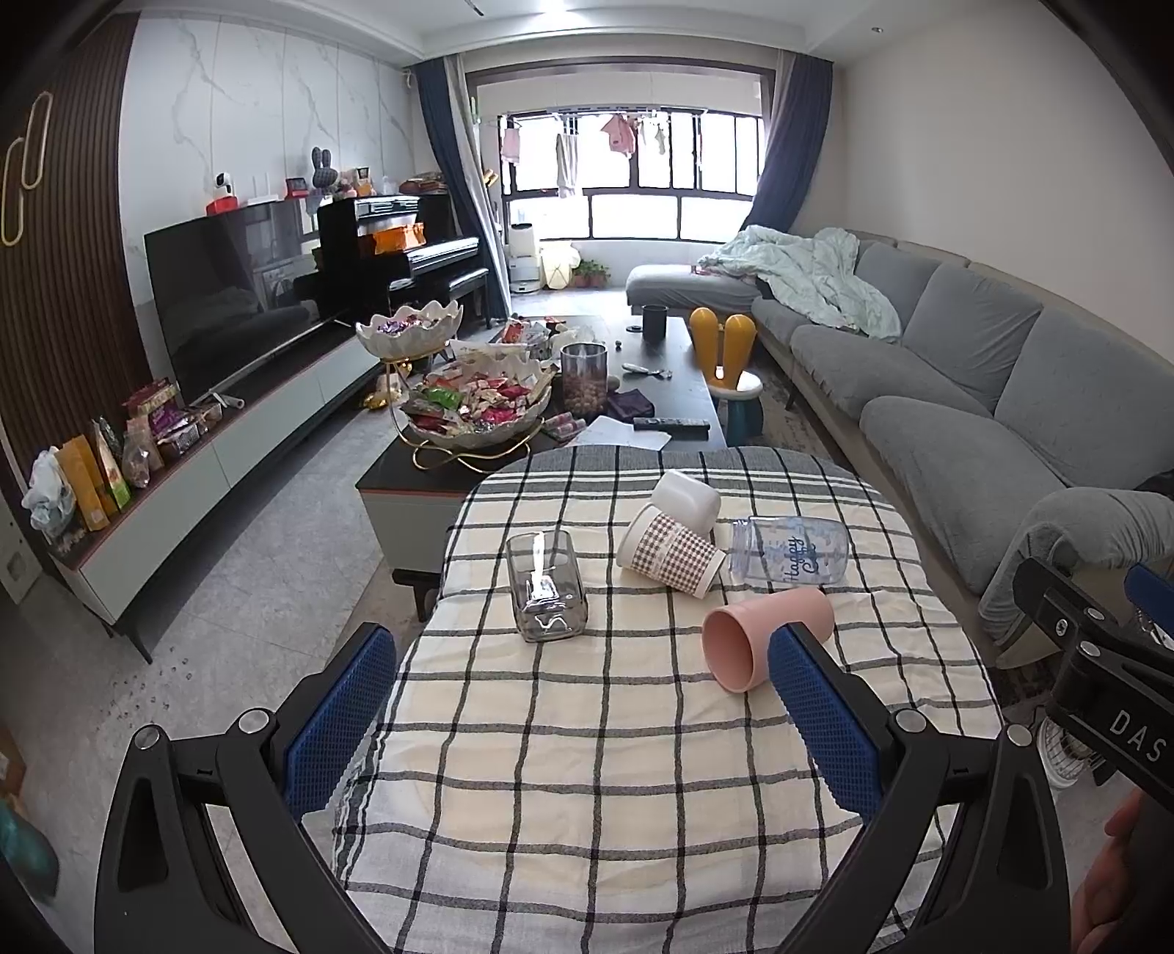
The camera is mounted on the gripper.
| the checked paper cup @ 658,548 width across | 0.058 meters |
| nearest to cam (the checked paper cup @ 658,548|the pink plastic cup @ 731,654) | The pink plastic cup |
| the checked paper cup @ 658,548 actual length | 0.093 meters |
